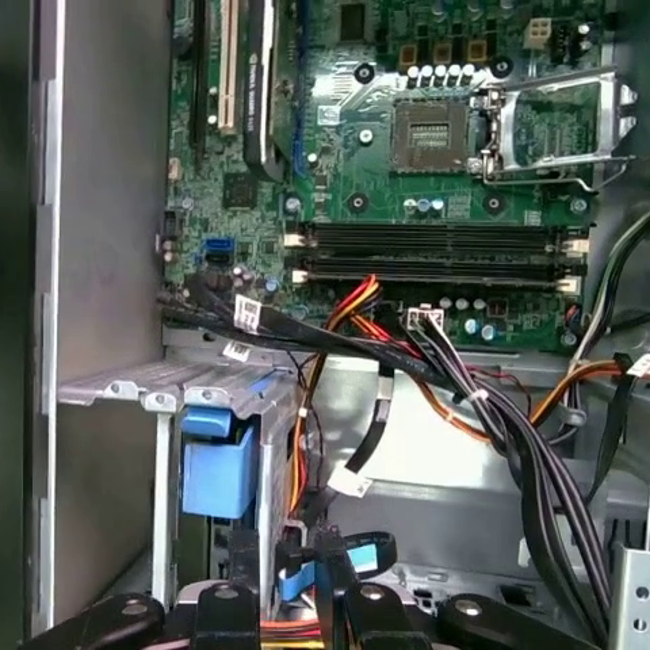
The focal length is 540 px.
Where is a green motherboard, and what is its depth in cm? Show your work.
Location: (333, 122)
Endpoints: (169, 153), (590, 177)
Size in pixels = sqrt((590 - 169)^2 + (177 - 153)^2) = 422 px
Actual size: about 23.7 cm
Depth = focal length * actual size / size in pixels = 540 * 23.7 / 422 = 30.3 cm
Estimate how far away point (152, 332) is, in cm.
33.6
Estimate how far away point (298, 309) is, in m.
0.324
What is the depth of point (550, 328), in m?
0.294
